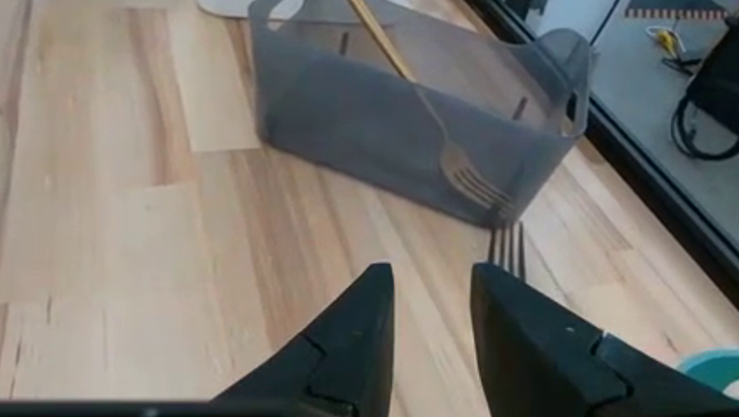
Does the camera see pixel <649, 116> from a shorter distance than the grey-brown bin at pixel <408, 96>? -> No.
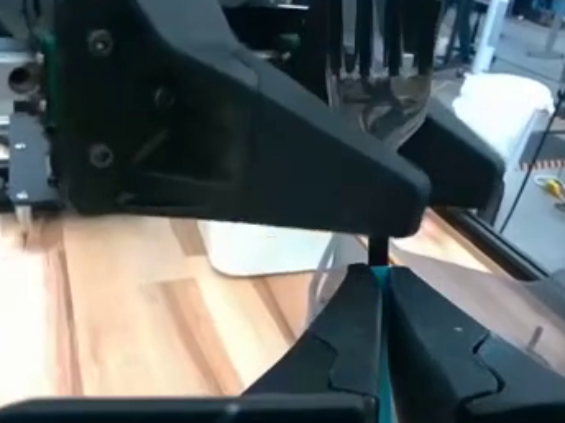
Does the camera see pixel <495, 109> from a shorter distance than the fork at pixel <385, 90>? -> No.
